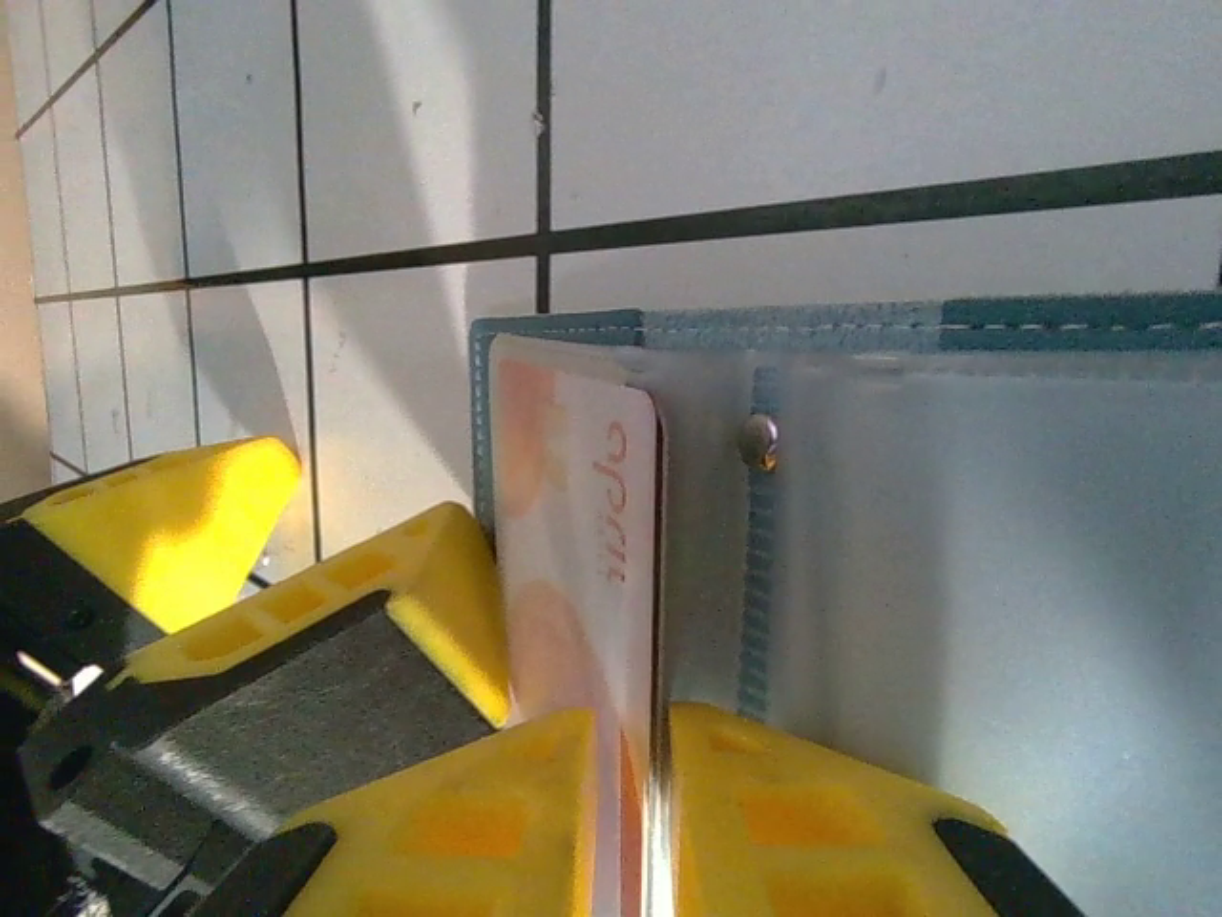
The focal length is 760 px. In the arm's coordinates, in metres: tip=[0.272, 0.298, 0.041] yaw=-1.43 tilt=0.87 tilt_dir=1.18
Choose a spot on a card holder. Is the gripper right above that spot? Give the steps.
Card holder: at (993, 574)
Going straight down, the gripper lands at: (632, 742)
Offset right in the picture ≈ 0.033 m
Offset up in the picture ≈ 0.022 m
Picture right, in the arm's axes = (cos(yaw), sin(yaw)) = (cos(-1.43), sin(-1.43)) = (0.140, -0.990)
Picture up, in the arm's axes = (-sin(yaw), cos(yaw)) = (0.990, 0.140)
Move = offset right × picture right + offset up × picture up = 0.033 × (0.140, -0.990) + 0.022 × (0.990, 0.140) = (0.026, -0.030) m
Goal = tip + move = (0.272, 0.298) + (0.026, -0.030) = (0.298, 0.268) m
Distance to move = √(0.026² + (-0.030)²) = 0.040 m
Lined up (within 0.02 m)? 0.040 ≥ 0.02, so no
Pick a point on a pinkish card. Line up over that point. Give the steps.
Pinkish card: at (573, 497)
Going straight down, the gripper lands at: (632, 742)
Offset right in the picture ≈ -0.014 m
Offset up in the picture ≈ 0.029 m
Picture right, in the arm's axes = (cos(yaw), sin(yaw)) = (cos(-1.43), sin(-1.43)) = (0.140, -0.990)
Picture up, in the arm's axes = (-sin(yaw), cos(yaw)) = (0.990, 0.140)
Move = offset right × picture right + offset up × picture up = -0.014 × (0.140, -0.990) + 0.029 × (0.990, 0.140) = (0.027, 0.018) m
Goal = tip + move = (0.272, 0.298) + (0.027, 0.018) = (0.299, 0.316) m
Distance to move = √(0.027² + 0.018²) = 0.032 m
Already lined up (within 0.02 m)? 0.032 ≥ 0.02, so no
